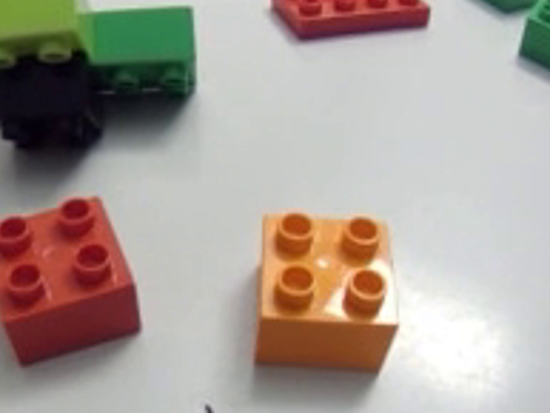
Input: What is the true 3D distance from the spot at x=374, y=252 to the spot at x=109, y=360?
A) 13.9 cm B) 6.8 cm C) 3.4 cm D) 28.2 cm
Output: B
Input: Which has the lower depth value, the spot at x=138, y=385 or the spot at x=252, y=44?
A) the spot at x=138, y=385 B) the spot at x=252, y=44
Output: A
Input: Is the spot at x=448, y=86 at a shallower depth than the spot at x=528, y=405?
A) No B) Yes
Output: A
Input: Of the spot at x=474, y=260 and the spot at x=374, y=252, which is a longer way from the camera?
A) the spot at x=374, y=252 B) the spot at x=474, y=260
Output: B
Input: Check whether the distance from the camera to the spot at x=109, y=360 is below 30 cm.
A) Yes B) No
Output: A
